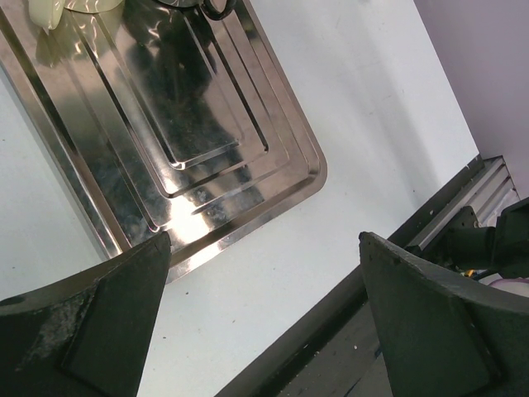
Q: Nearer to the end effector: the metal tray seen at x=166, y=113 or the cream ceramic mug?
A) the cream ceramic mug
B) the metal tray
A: B
